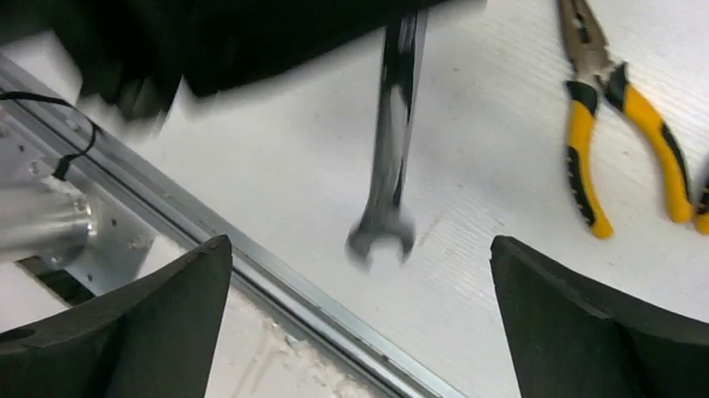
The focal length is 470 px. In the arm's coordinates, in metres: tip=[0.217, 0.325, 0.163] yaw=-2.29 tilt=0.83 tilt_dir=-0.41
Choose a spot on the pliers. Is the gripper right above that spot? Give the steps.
Pliers: at (584, 39)
Going straight down, the gripper lands at: (445, 197)
Error right in the picture ≈ 0.083 m
Error up in the picture ≈ 0.095 m
Picture right, in the arm's axes = (cos(yaw), sin(yaw)) = (cos(-2.29), sin(-2.29)) = (-0.659, -0.752)
Picture up, in the arm's axes = (-sin(yaw), cos(yaw)) = (0.752, -0.659)
Move = error right · picture right + error up · picture up = 0.083 · (-0.659, -0.752) + 0.095 · (0.752, -0.659) = (0.017, -0.125) m
Target = tip + move = (0.217, 0.325) + (0.017, -0.125) = (0.234, 0.200) m
Distance to move = √(0.017² + (-0.125)²) = 0.126 m
Lined up (within 0.02 m)? 0.126 ≥ 0.02, so no
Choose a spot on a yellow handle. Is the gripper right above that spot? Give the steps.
Yellow handle: at (621, 95)
Going straight down, the gripper lands at: (445, 197)
Error right in the picture ≈ 0.103 m
Error up in the picture ≈ 0.062 m
Picture right, in the arm's axes = (cos(yaw), sin(yaw)) = (cos(-2.29), sin(-2.29)) = (-0.659, -0.752)
Picture up, in the arm's axes = (-sin(yaw), cos(yaw)) = (0.752, -0.659)
Move = error right · picture right + error up · picture up = 0.103 · (-0.659, -0.752) + 0.062 · (0.752, -0.659) = (-0.021, -0.118) m
Target = tip + move = (0.217, 0.325) + (-0.021, -0.118) = (0.196, 0.207) m
Distance to move = √((-0.021)² + (-0.118)²) = 0.120 m
Lined up (within 0.02 m)? 0.120 ≥ 0.02, so no
